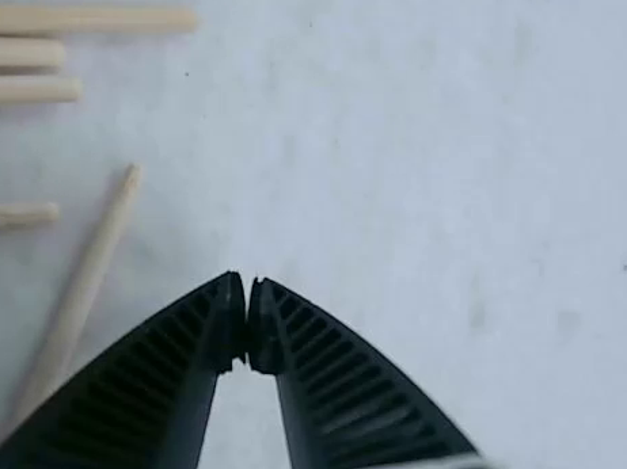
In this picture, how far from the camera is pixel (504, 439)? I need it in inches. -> Roughly 7.8 in
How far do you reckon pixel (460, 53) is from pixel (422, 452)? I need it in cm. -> Roughly 14.0 cm
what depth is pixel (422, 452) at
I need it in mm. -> Roughly 89 mm
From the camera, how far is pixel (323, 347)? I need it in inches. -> Roughly 4.4 in
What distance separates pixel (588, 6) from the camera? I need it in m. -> Roughly 0.213 m
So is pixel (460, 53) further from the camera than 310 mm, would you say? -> No
